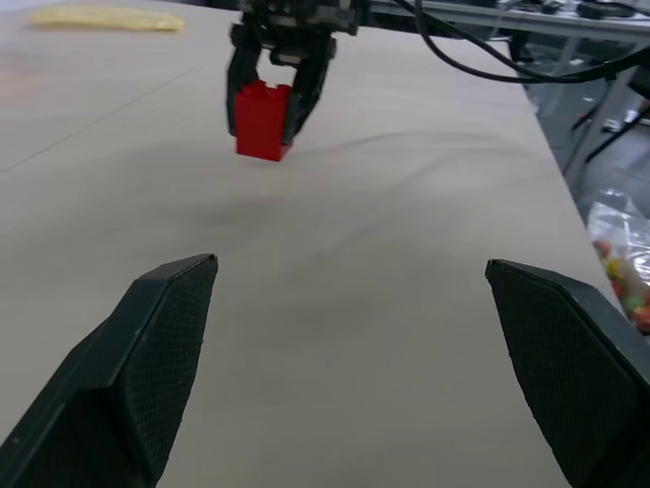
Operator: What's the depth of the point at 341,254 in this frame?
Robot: 22.7 cm
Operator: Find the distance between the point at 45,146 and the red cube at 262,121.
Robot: 20.4 cm
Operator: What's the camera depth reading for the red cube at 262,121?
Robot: 25.0 cm
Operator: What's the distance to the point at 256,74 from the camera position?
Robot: 25.6 cm
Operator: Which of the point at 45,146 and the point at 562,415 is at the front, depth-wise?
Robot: The point at 562,415
